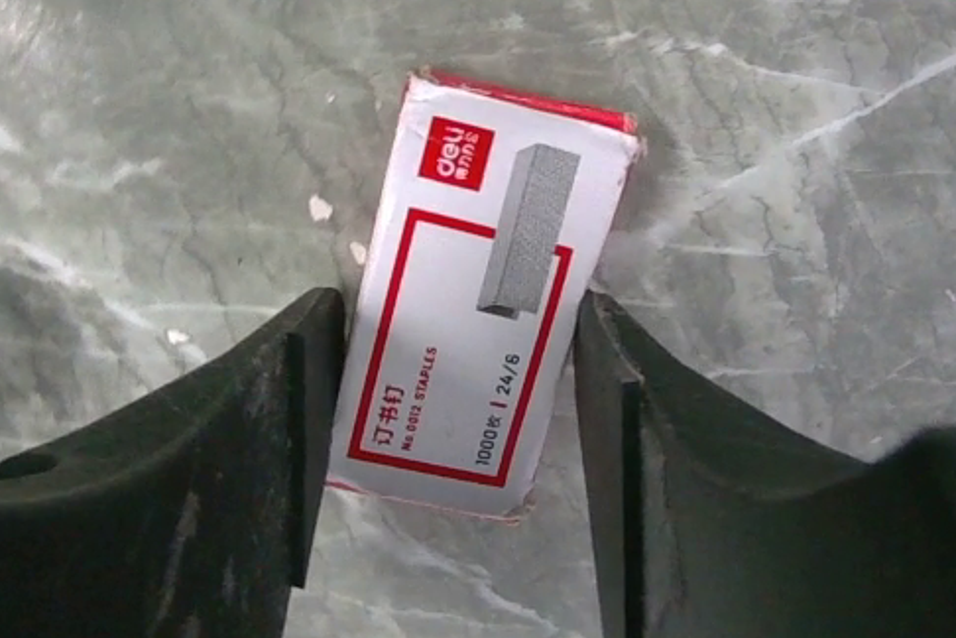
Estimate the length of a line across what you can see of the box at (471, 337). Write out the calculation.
Actual size ≈ 7.1 cm
Endpoints: (433, 505), (528, 94)
Size in the image = sqrt((528 - 433)^2 + (505 - 94)^2) = 422 px
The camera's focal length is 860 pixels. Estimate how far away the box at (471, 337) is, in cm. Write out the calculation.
Depth = focal length * actual size / size in the image = 860 * 7.1 / 422 = 14.5 cm
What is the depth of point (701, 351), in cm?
15.8
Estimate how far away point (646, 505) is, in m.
0.080
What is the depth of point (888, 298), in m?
0.157
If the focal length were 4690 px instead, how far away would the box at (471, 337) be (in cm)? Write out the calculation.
Depth = focal length * actual size / size in the image = 4690 * 7.1 / 422 = 78.9 cm
